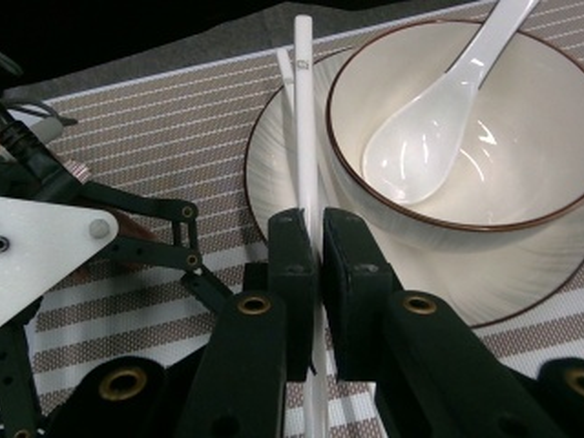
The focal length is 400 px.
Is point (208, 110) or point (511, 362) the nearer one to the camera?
point (511, 362)

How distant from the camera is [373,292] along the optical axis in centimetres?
7.5

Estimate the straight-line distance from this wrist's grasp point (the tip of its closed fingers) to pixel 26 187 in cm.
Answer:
10.2

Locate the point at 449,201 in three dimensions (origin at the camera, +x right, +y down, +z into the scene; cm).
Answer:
(8.8, -1.0, 22.3)

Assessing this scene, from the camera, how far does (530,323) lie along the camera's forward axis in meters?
0.20

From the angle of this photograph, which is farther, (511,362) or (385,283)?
(511,362)

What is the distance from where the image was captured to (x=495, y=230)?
14.3 centimetres

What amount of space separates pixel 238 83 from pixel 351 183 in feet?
0.54

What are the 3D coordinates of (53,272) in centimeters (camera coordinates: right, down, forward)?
(-6.3, 1.4, 10.3)

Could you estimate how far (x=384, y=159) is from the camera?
0.21m

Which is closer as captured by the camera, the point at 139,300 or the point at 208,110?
the point at 139,300

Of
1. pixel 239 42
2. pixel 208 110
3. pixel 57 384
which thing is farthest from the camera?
pixel 239 42

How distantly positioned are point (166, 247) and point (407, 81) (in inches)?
5.87

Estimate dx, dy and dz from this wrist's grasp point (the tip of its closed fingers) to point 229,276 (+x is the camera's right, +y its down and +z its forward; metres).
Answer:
(-0.041, 0.026, 0.109)

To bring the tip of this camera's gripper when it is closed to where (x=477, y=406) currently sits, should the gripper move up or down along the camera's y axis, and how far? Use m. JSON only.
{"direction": "down", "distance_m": 0.017}

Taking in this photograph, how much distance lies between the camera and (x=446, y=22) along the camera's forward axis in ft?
0.63

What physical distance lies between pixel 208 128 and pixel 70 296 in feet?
0.45

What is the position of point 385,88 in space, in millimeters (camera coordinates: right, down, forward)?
(49, -69, 210)

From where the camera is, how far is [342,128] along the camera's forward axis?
0.20m

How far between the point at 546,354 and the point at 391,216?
0.11 metres

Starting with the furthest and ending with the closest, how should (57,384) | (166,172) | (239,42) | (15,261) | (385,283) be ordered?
1. (239,42)
2. (166,172)
3. (57,384)
4. (15,261)
5. (385,283)

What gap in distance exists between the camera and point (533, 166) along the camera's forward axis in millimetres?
197

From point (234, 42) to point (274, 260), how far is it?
1157 millimetres

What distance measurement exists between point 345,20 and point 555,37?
0.88 meters

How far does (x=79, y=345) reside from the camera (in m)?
0.21

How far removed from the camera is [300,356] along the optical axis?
79 millimetres

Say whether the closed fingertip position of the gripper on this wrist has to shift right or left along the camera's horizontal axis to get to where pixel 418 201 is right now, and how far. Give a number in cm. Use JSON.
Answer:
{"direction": "right", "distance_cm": 6.0}
